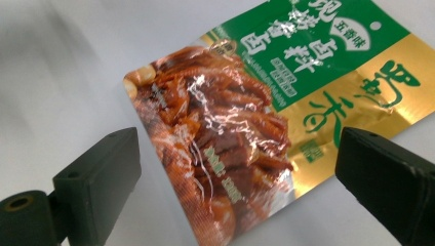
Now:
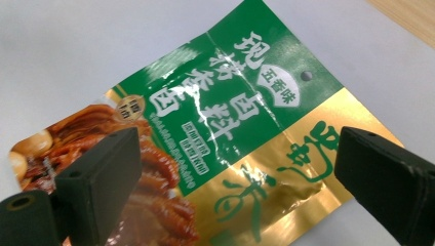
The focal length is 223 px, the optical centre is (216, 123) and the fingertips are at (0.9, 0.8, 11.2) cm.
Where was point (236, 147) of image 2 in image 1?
[318, 78]
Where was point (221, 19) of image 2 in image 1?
out of view
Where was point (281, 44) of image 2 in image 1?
[352, 1]
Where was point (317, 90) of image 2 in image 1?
[386, 36]
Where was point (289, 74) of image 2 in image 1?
[360, 24]
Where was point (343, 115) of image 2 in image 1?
[410, 55]
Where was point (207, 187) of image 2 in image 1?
[296, 106]
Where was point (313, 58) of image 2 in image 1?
[381, 12]
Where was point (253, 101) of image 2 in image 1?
[328, 46]
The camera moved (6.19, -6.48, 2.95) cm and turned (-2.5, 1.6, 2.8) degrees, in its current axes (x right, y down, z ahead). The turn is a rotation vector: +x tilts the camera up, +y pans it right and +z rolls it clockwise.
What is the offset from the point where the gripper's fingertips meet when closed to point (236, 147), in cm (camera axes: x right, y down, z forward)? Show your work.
In image 1: (318, 78)
Lens distortion: small
With the camera's turn undone = (318, 78) rotated by (2.5, -1.6, -2.8) degrees = (309, 64)
Shift in y = 64 - 147 = -83 px
Pixels from centre = 64 - 123 = -59 px
Depth = (focal length × move down - pixels from centre × move ahead) / shift = (223 × (-6.48) - (-59) × 2.95) / (-83) = (-1445.04 - (-174.05)) / (-83) = -1270.99 / (-83) = 15.3 cm
Right of the camera = (x - centre x) × depth / focal length = (236 - 216) × 15.3 / 223 = 1.4 cm
Down from the camera = (y - centre y) × depth / focal length = (147 - 123) × 15.3 / 223 = 1.6 cm
Offset = (right, down, depth) - fingertips = (1.4, 1.6, 15.3) - (0.9, 0.8, 11.2) = (0.5, 0.8, 4.1) cm
Is that point where the fingertips would close? no
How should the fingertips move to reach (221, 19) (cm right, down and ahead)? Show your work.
In image 1: out of view, so can't triangulate
Estimated depth ≈ 18.3 cm
Right of the camera = (x - centre x) × depth / focal length = (221 - 216) × 18.3 / 223 = 0.4 cm
Down from the camera = (y - centre y) × depth / focal length = (19 - 123) × 18.3 / 223 = -8.5 cm
Offset = (right, down, depth) - fingertips = (0.4, -8.5, 18.3) - (0.9, 0.8, 11.2) = (-0.5, -9.3, 7.1) cm
Is that point where the fingertips would close? no
